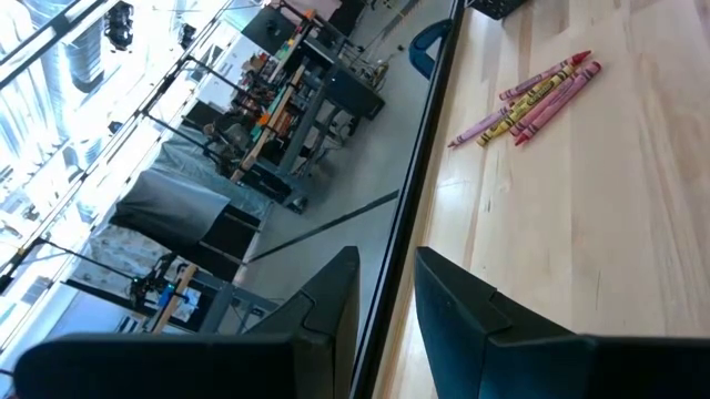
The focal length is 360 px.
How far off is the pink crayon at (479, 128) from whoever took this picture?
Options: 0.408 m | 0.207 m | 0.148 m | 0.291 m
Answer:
0.408 m
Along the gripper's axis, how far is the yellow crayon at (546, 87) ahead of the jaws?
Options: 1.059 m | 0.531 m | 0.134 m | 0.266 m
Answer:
0.266 m
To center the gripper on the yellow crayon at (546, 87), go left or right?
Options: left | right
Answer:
right
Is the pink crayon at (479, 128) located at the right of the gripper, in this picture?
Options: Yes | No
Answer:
Yes
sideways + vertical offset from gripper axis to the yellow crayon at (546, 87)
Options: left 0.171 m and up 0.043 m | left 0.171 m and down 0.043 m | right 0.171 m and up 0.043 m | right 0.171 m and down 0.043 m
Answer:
right 0.171 m and up 0.043 m
